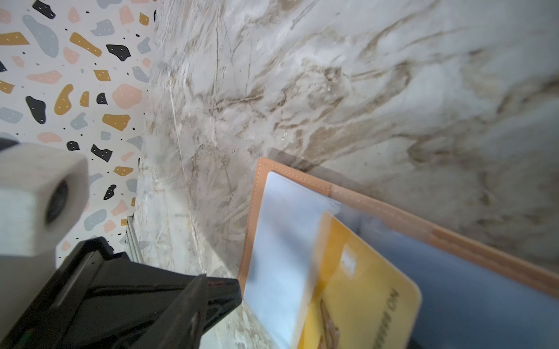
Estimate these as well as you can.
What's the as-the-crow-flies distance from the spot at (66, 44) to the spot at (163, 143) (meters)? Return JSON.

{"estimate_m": 0.32}

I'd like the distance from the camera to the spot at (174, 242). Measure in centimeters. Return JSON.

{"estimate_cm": 28}

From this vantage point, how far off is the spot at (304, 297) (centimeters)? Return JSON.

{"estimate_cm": 11}

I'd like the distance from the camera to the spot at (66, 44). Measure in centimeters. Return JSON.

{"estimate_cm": 41}

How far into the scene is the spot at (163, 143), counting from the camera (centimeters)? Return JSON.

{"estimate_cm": 35}

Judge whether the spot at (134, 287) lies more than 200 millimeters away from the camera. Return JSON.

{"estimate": false}

